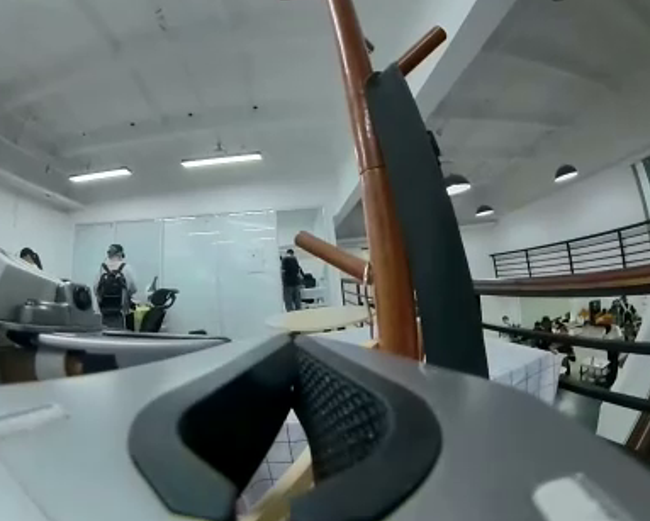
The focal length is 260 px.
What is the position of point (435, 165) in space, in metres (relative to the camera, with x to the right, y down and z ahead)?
(0.080, -0.065, 0.169)

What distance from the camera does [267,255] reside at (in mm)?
4214

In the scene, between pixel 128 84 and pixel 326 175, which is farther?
pixel 326 175

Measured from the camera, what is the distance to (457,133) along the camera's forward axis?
392.4cm

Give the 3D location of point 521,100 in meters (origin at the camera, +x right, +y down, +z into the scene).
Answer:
(3.160, -2.289, 3.023)

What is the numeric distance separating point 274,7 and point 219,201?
125.34 inches

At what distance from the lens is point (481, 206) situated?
18.882 feet

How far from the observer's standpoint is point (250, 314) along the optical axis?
163.71 inches

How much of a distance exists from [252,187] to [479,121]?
13.422ft

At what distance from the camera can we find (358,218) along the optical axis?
18.650 feet

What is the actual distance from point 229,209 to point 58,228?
3.807 m

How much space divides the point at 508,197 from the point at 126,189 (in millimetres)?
8164

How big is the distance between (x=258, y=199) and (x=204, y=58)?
7.997 feet

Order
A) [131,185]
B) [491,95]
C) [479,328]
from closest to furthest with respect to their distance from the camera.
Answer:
[479,328] → [491,95] → [131,185]

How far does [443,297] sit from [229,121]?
4299mm

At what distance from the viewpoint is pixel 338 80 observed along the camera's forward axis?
290.3cm

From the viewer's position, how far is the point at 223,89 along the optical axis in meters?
2.773

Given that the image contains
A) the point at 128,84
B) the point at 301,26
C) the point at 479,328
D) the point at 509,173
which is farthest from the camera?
the point at 509,173

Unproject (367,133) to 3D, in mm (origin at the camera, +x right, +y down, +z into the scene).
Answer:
(38, -107, 200)

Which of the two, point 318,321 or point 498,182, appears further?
point 498,182

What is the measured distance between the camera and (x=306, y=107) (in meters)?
3.406

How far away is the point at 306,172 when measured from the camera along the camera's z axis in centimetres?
437.6

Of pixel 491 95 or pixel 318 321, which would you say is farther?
pixel 491 95
